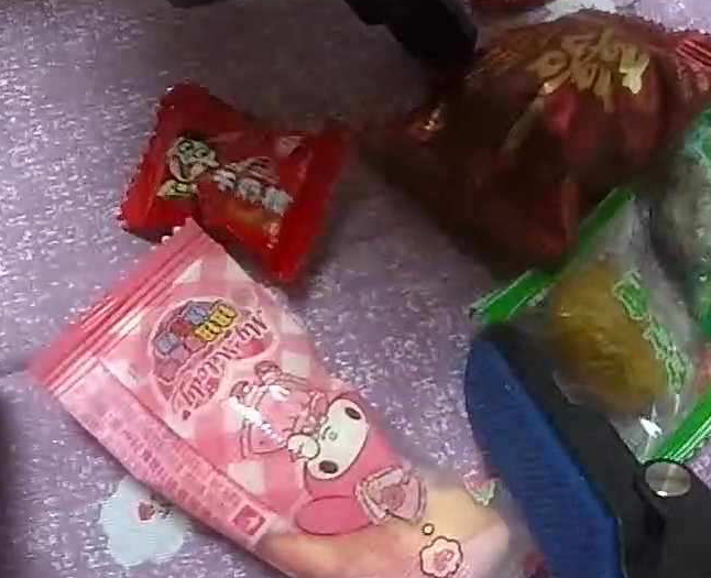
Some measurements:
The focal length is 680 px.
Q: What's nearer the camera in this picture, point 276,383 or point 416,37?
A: point 276,383
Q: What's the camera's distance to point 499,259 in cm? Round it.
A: 13 centimeters
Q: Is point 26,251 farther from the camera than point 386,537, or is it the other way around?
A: point 26,251
